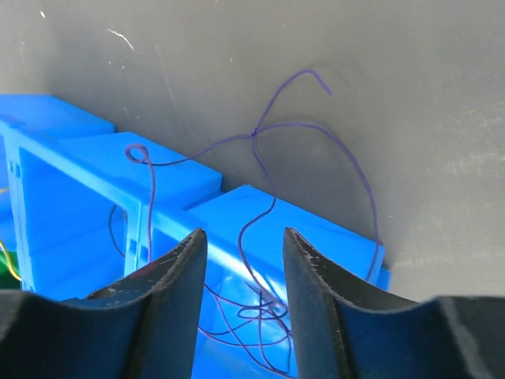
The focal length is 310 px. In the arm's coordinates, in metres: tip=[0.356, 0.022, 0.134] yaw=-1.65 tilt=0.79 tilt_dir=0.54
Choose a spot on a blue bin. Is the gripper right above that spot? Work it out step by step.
Blue bin: at (185, 180)
Spot straight below the gripper: (320, 186)
Offset right in the image ≈ -0.102 m
Offset up in the image ≈ 0.001 m
Image right, in the arm's axes = (cos(yaw), sin(yaw)) = (cos(-1.65), sin(-1.65)) = (-0.079, -0.997)
Image up, in the arm's axes = (-sin(yaw), cos(yaw)) = (0.997, -0.079)
Move = offset right · image right + offset up · image up = -0.102 · (-0.079, -0.997) + 0.001 · (0.997, -0.079) = (0.009, 0.102) m
Target = tip + move = (0.356, 0.022) + (0.009, 0.102) = (0.365, 0.124) m
Length of the move = √(0.009² + 0.102²) = 0.102 m
Lined up (within 0.02 m)? 0.102 ≥ 0.02, so no
